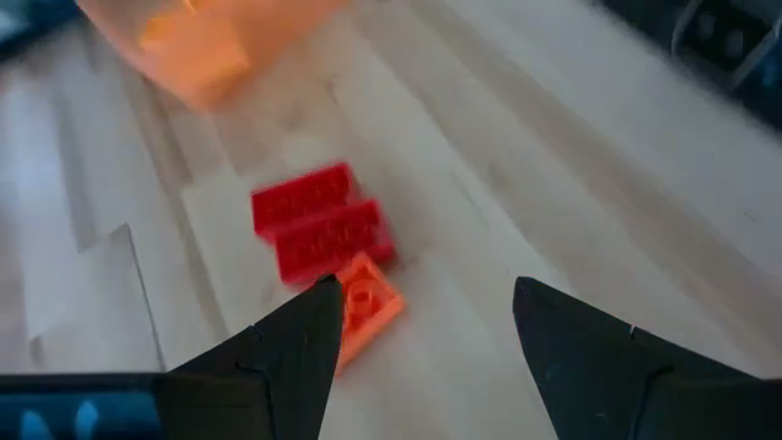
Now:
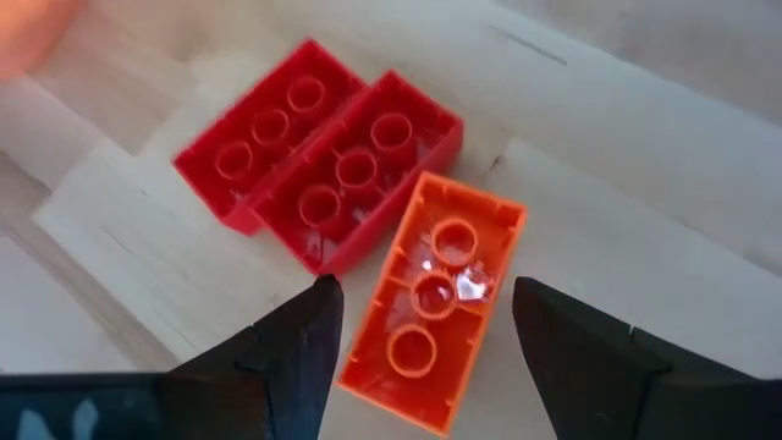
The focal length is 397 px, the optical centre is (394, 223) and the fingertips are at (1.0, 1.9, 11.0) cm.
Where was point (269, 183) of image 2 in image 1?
[287, 226]
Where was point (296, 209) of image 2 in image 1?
[292, 246]
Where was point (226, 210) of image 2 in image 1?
[262, 228]
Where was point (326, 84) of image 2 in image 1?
[339, 190]
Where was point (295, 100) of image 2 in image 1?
[320, 191]
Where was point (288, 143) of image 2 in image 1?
[306, 210]
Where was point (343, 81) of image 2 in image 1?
[348, 192]
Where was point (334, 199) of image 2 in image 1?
[311, 250]
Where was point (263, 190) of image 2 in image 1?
[283, 227]
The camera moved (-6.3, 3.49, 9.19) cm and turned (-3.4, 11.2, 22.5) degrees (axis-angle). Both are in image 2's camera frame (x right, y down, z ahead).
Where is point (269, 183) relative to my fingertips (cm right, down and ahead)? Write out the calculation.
In image 1: (287, 226)
Lens distortion: small
Corrected for the turn = (287, 226) rotated by (3.4, -11.2, -22.5) degrees = (206, 262)
Shift in y = 262 − 183 = 79 px
Pixels from centre = 262 − 223 = 39 px
Depth = (focal length × move down − pixels from centre × move ahead) / shift = (397 × 3.49 − 39 × 9.19) / 79 = (1385.53 − 358.41) / 79 = 1027.12 / 79 = 13.0 cm
Right of the camera = (x − centre x) × depth / focal length = (269 − 394) × 13.0 / 397 = -4.1 cm
Down from the camera = (y − centre y) × depth / focal length = (183 − 223) × 13.0 / 397 = -1.3 cm
Offset = (right, down, depth) − fingertips = (-4.1, -1.3, 13.0) − (1.0, 1.9, 11.0) = (-5.1, -3.2, 2.0) cm
Would the fingertips close on that exact spot? no
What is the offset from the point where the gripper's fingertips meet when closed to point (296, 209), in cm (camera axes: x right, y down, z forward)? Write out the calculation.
In image 1: (292, 246)
Lens distortion: small
Corrected for the turn = (292, 246) rotated by (3.4, -11.2, -22.5) degrees = (220, 279)
Shift in x = 220 − 296 = -76 px
Pixels from centre = 220 − 394 = -174 px
Depth = (focal length × move right − pixels from centre × move ahead) / shift = (397 × (-6.3) − (-174) × 9.19) / (-76) = (-2501.1 − (-1599.06)) / (-76) = -902.04 / (-76) = 11.9 cm
Right of the camera = (x − centre x) × depth / focal length = (296 − 394) × 11.9 / 397 = -2.9 cm
Down from the camera = (y − centre y) × depth / focal length = (209 − 223) × 11.9 / 397 = -0.4 cm
Offset = (right, down, depth) − fingertips = (-2.9, -0.4, 11.9) − (1.0, 1.9, 11.0) = (-3.9, -2.3, 0.9) cm
Would the fingertips close on that exact spot? no
